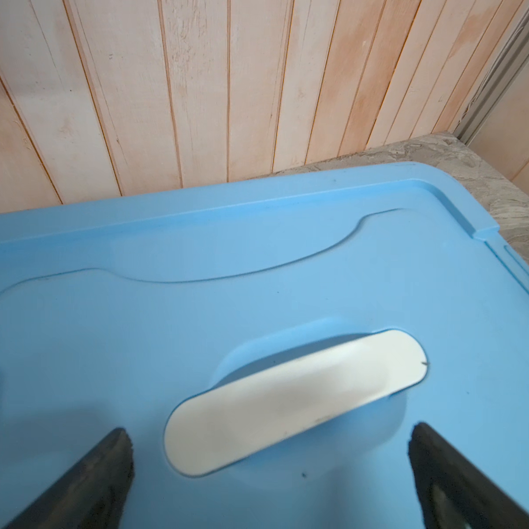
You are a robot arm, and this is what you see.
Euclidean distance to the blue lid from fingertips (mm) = 98
